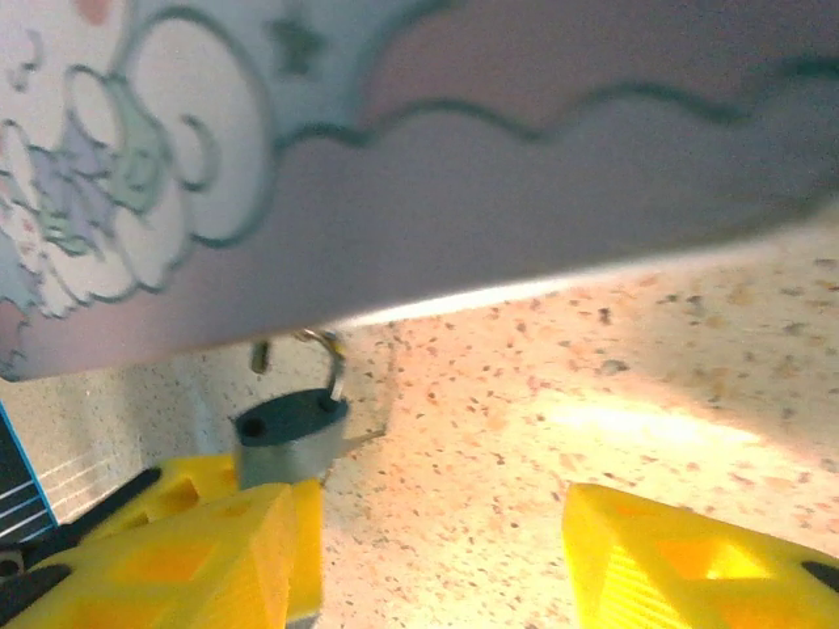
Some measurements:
The padlock at pixel 290,434 lies to the gripper's left.
In the pointing direction, the distance still to close between the jaws and the padlock at pixel 290,434 is 2 cm.
